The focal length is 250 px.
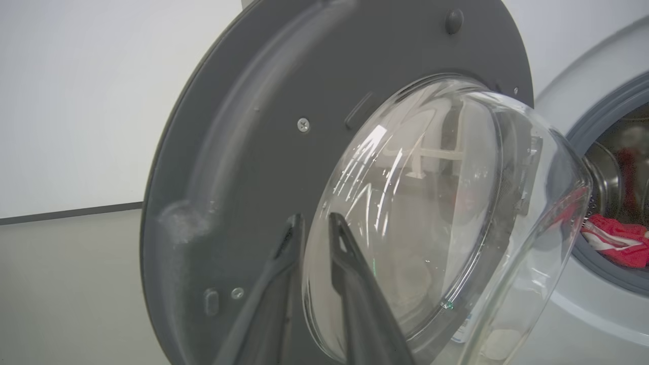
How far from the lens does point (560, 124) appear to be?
341 millimetres

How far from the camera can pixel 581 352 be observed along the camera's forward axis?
411 mm

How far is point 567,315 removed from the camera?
1.330ft

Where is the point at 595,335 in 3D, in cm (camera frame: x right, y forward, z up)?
(45.3, 38.8, -23.8)

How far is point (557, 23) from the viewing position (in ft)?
0.966

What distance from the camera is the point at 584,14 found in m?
0.276

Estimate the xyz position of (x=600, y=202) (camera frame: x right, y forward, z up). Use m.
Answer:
(0.465, 0.399, -0.013)

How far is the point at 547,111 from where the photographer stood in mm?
345

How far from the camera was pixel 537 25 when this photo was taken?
307 millimetres

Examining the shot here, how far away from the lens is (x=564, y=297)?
411mm

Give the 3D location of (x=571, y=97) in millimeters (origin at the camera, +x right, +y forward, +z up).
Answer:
(335, 323, 133)

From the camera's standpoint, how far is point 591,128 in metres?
0.322
